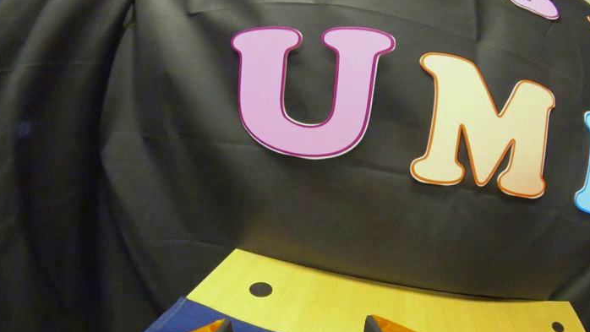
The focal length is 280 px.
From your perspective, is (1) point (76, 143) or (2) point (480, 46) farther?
(1) point (76, 143)

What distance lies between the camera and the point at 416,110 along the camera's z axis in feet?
1.416

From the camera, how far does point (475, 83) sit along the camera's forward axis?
0.393 meters

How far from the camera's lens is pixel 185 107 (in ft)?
1.901

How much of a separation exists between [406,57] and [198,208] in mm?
597

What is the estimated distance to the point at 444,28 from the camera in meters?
0.397

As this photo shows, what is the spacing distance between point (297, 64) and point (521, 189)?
0.510m

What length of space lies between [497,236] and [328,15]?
59.6cm

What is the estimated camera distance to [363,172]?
1.594 ft

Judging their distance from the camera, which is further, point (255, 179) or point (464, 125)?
point (255, 179)

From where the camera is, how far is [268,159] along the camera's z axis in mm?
546

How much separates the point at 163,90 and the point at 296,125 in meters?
0.355

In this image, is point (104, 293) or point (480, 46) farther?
point (104, 293)

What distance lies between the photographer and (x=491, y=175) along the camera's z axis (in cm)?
40.8

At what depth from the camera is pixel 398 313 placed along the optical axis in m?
0.461

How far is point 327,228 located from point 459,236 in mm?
278

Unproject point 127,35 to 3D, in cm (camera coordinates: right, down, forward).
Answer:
(-46.0, -44.8, 56.9)

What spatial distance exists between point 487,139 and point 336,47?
32.5cm

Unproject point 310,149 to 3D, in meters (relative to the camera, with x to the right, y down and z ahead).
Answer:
(0.029, -0.035, 0.507)

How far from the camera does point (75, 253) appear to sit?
0.530 meters

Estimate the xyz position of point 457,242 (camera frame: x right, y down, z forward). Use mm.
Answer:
(331, 162, 454)
